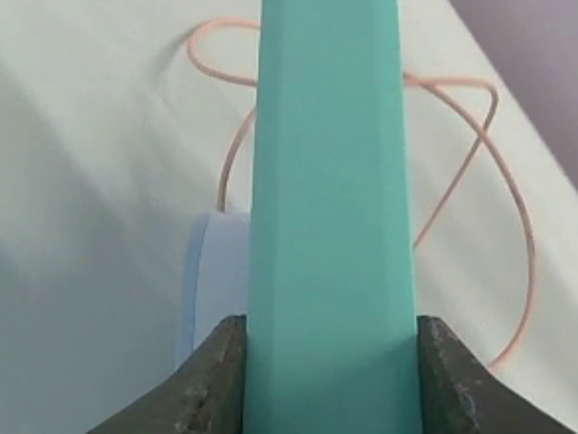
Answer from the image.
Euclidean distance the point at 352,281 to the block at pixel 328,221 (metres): 0.013
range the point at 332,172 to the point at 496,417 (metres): 0.065
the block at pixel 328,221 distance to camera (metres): 0.142
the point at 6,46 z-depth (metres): 0.309
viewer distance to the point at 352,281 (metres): 0.135
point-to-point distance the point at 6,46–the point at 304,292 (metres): 0.222
